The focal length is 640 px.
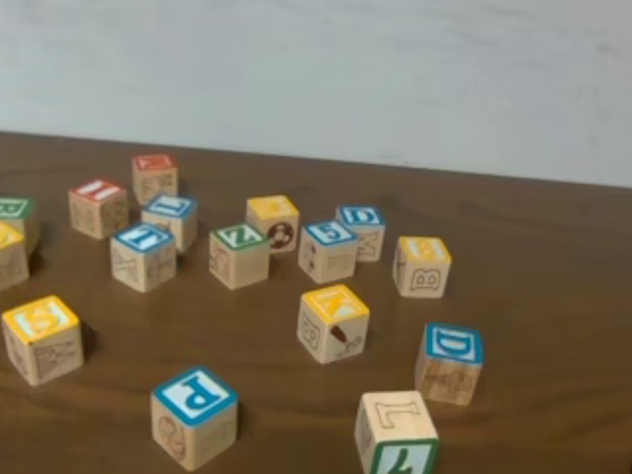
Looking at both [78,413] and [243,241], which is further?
[243,241]

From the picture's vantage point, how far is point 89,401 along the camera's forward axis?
0.32 m

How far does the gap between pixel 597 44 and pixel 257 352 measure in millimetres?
432

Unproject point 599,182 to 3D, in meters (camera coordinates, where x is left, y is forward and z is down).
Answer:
(-0.286, 0.652, -0.055)

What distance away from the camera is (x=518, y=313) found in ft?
1.43

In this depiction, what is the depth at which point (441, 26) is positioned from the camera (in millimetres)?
572

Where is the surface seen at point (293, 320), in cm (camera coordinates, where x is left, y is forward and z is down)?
(1.4, 39.9, 5.2)

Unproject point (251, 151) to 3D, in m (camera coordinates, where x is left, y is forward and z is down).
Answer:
(0.062, 0.624, -0.083)

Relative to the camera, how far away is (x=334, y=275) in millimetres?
440

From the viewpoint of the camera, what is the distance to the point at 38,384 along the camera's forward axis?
32.8 centimetres

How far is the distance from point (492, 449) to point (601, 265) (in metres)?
0.24

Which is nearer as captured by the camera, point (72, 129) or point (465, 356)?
point (465, 356)

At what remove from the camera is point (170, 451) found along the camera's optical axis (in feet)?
0.97

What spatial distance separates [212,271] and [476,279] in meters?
0.19

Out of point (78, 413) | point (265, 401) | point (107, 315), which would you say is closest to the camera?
point (78, 413)

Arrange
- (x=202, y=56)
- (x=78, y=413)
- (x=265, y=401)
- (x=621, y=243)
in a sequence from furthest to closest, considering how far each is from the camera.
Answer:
(x=202, y=56), (x=621, y=243), (x=265, y=401), (x=78, y=413)

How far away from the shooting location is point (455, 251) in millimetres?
497

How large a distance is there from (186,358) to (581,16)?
1.500ft

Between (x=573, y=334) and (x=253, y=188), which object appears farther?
(x=253, y=188)

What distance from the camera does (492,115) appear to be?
0.61 metres

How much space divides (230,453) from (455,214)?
324 mm

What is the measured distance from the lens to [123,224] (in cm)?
47.0

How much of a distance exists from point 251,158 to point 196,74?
0.09 metres
